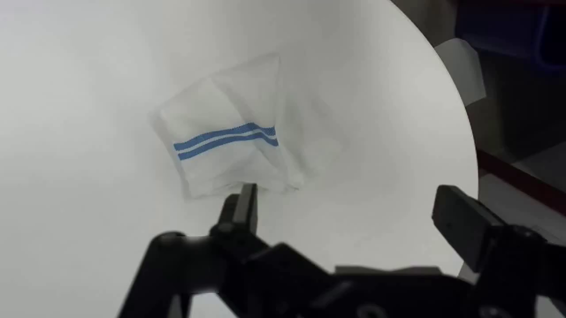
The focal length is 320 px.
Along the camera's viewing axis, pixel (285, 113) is 41 cm out.
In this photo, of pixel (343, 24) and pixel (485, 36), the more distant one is pixel (485, 36).
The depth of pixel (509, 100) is 133 cm.
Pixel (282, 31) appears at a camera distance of 38 cm.
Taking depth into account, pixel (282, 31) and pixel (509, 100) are 133 cm apart.
